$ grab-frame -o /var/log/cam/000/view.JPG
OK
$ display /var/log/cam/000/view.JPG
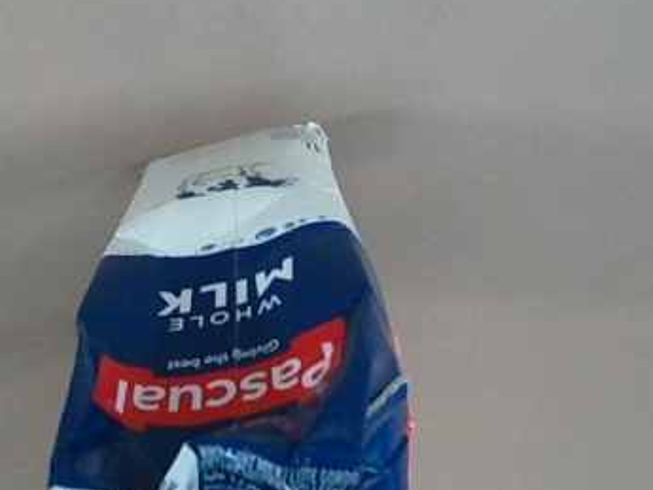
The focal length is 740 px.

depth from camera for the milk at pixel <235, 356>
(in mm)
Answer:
155
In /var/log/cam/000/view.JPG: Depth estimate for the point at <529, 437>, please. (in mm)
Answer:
396
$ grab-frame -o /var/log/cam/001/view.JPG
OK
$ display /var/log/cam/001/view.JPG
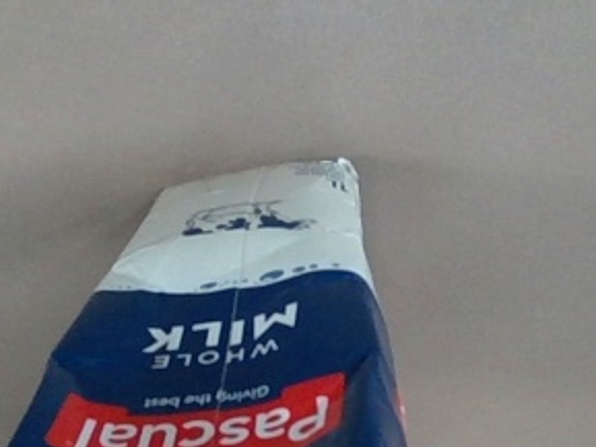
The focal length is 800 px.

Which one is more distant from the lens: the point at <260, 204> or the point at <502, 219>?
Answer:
point at <502, 219>
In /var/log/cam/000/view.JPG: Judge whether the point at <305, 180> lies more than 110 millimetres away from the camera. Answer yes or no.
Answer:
Yes
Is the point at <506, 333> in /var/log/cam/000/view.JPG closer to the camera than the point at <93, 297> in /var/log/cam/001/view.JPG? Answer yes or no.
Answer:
No
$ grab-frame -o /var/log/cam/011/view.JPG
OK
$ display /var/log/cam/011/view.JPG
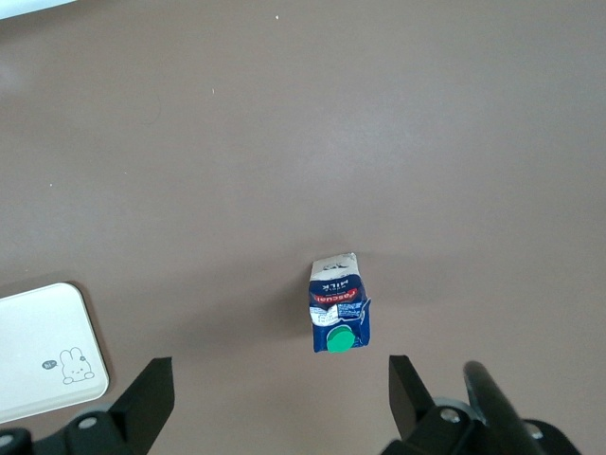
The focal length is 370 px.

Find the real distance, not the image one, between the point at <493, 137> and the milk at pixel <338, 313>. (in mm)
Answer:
404
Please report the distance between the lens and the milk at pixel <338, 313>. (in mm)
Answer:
432
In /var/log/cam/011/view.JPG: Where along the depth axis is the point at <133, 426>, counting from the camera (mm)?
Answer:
116
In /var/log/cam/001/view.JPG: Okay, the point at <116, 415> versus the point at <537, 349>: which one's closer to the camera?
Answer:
point at <116, 415>
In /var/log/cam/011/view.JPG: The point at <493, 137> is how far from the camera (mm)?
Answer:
598
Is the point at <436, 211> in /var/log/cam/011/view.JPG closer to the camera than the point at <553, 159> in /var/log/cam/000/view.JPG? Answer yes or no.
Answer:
No
